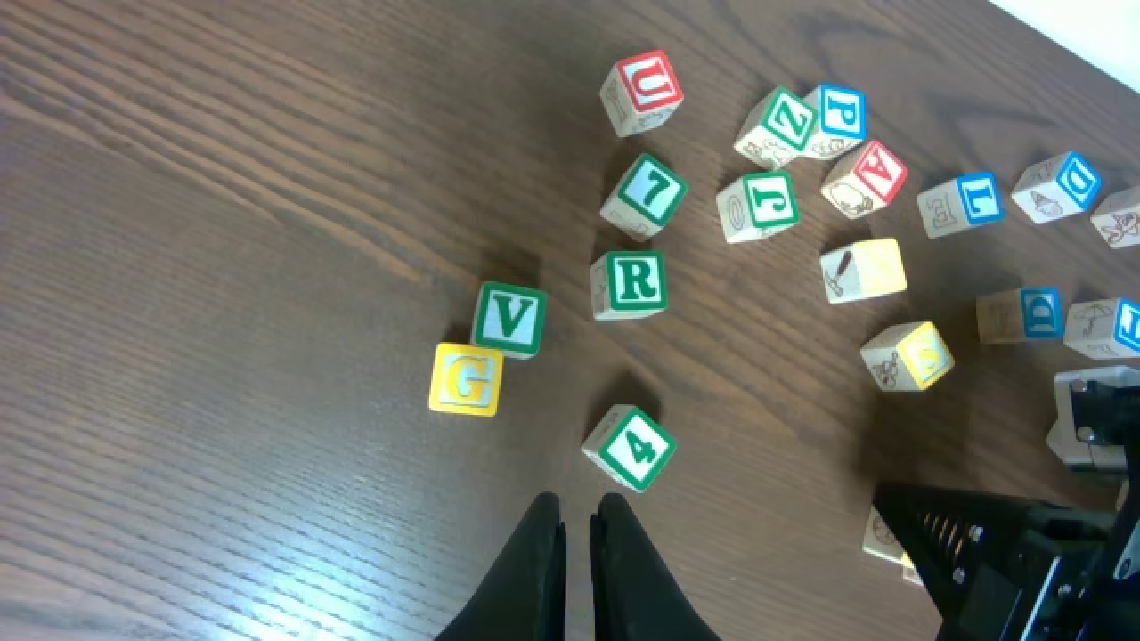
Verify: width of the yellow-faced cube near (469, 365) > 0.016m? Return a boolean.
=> true
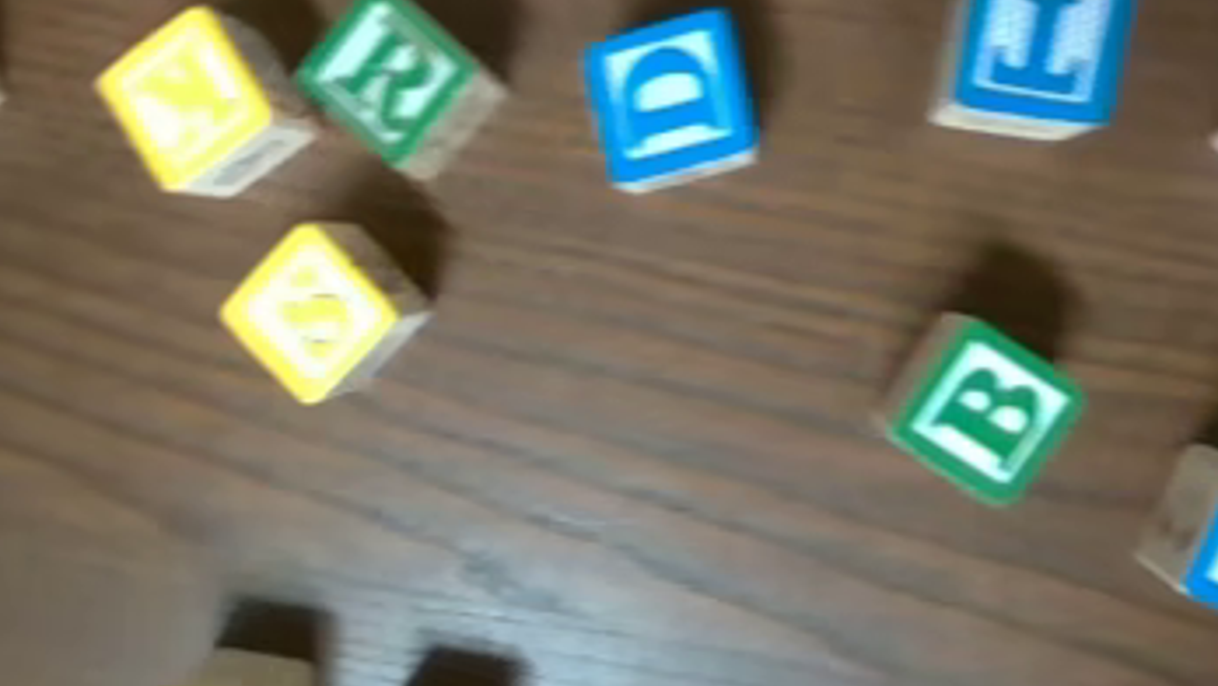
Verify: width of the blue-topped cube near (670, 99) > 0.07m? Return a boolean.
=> false
